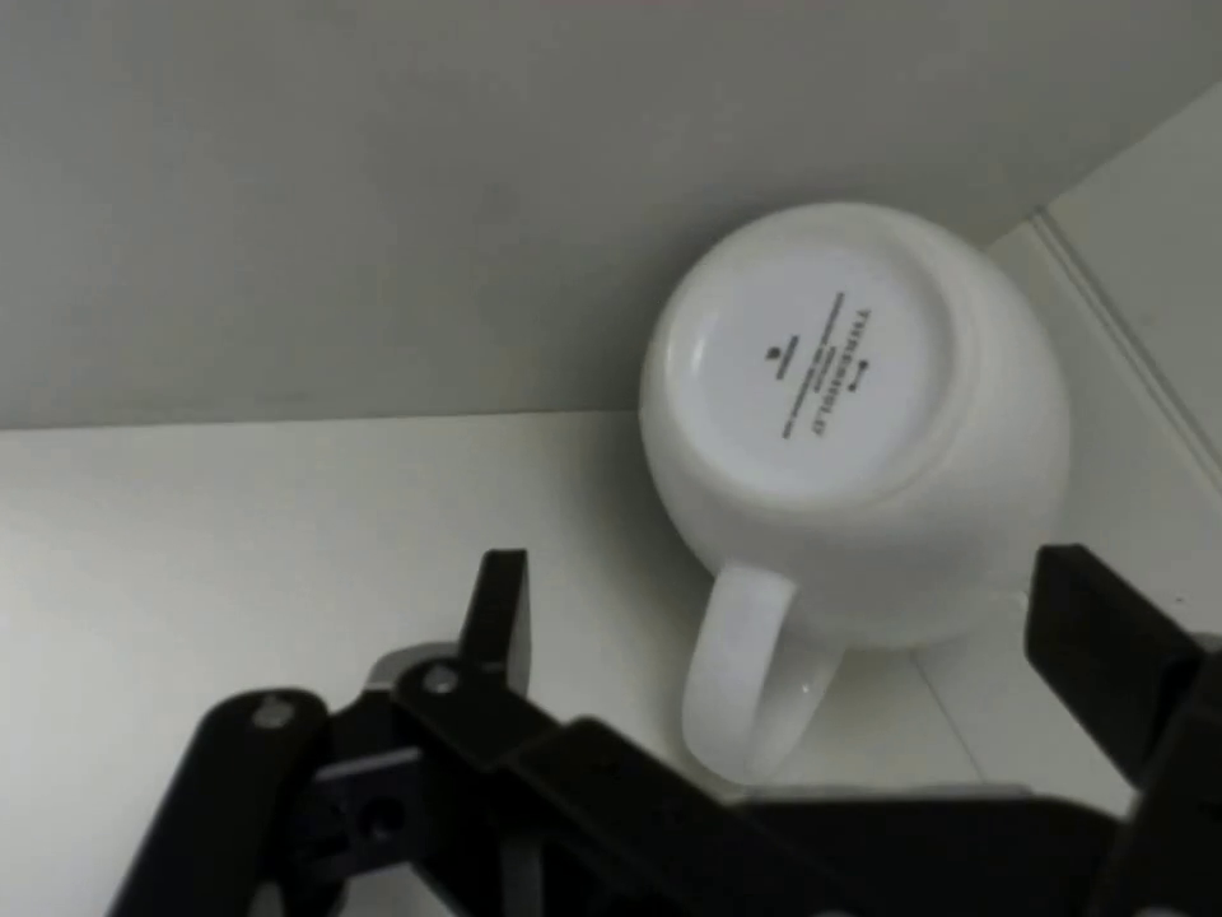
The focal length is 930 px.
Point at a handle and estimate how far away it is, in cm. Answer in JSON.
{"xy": [738, 645], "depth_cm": 20.6}
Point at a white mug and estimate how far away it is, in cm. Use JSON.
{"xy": [858, 412], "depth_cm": 19.7}
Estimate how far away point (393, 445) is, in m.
0.20
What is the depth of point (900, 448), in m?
0.19
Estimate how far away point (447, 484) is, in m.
0.20
